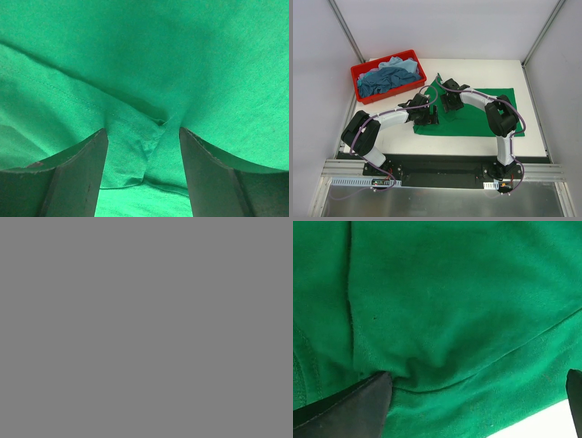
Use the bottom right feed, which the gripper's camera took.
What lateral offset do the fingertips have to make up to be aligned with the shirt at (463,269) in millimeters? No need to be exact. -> left by 5
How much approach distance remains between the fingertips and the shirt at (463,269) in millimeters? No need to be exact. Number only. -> 33
